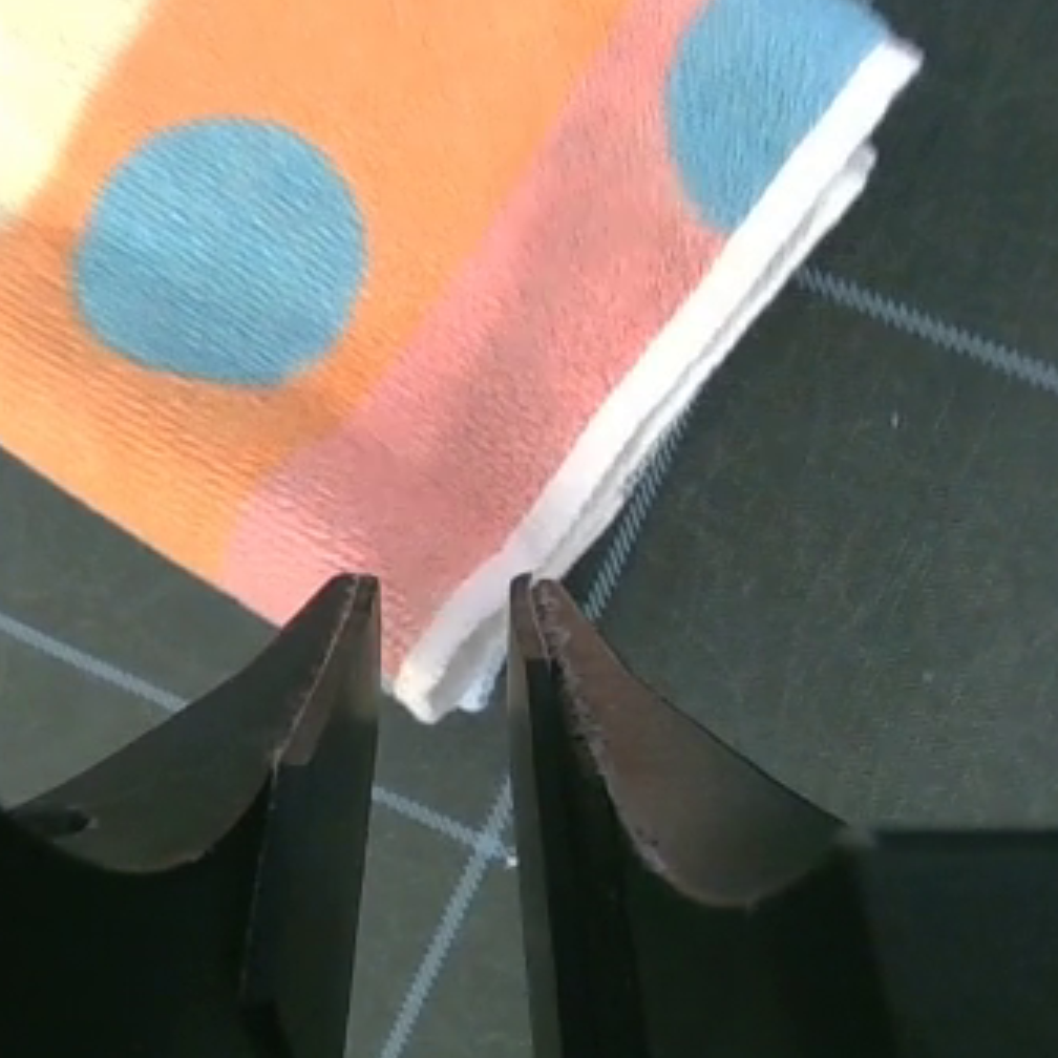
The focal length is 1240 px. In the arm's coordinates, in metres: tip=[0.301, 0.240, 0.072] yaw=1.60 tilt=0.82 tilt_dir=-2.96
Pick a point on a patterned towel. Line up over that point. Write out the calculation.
Patterned towel: pixel (250, 102)
Where the gripper would land: (478, 572)
Offset right in the image ~ -0.034 m
Offset up in the image ~ 0.068 m
Image right, in the arm's axes = (cos(yaw), sin(yaw)) = (cos(1.60), sin(1.60)) = (-0.029, 1.000)
Image up, in the arm's axes = (-sin(yaw), cos(yaw)) = (-1.000, -0.029)
Move = offset right * image right + offset up * image up = -0.034 * (-0.029, 1.000) + 0.068 * (-1.000, -0.029) = (-0.067, -0.036) m
New position = tip + move = (0.301, 0.240) + (-0.067, -0.036) = (0.234, 0.204) m
Length of the move = sqrt((-0.067)**2 + (-0.036)**2) = 0.076 m
Lined up to begin with (within 0.02 m)? 0.076 >= 0.02, so no
